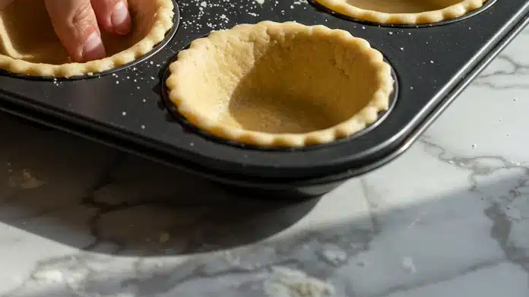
Input: Give me a length estimate for the dough pressed into cup near (280, 85).
Output: 9 centimetres
Input: How far back from the lens is the dough pressed into cup near (280, 85)?
Output: 76 centimetres
